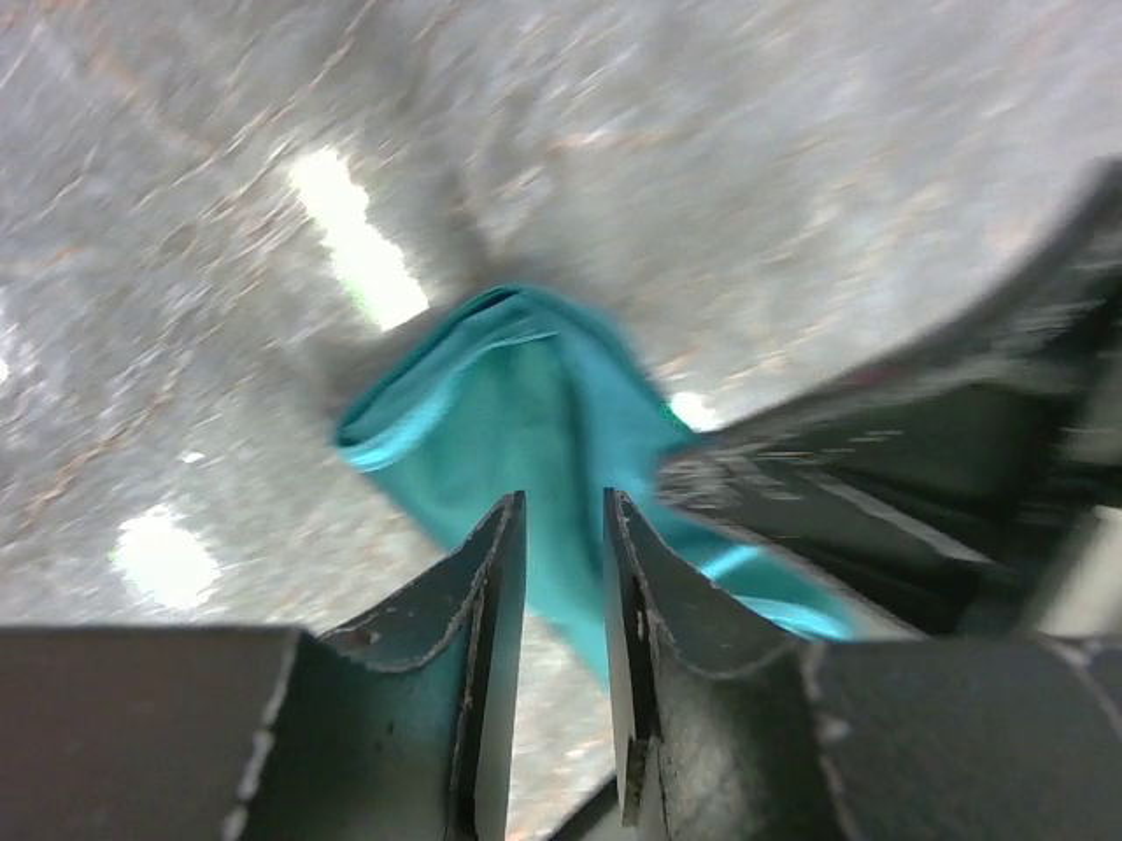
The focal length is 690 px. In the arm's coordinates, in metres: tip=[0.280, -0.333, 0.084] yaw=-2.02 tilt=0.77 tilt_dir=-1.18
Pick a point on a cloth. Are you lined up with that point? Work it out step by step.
Cloth: pixel (528, 395)
Going straight down, the gripper lands at: (442, 426)
Error right in the picture ≈ 0.029 m
Error up in the picture ≈ 0.004 m
Picture right, in the arm's axes = (cos(yaw), sin(yaw)) = (cos(-2.02), sin(-2.02)) = (-0.434, -0.901)
Picture up, in the arm's axes = (-sin(yaw), cos(yaw)) = (0.901, -0.434)
Move = error right × picture right + error up × picture up = 0.029 × (-0.434, -0.901) + 0.004 × (0.901, -0.434) = (-0.009, -0.028) m
New position = tip + move = (0.280, -0.333) + (-0.009, -0.028) = (0.271, -0.361) m
Length of the move = √((-0.009)² + (-0.028)²) = 0.029 m
Lined up (within 0.02 m)? 0.029 ≥ 0.02, so no
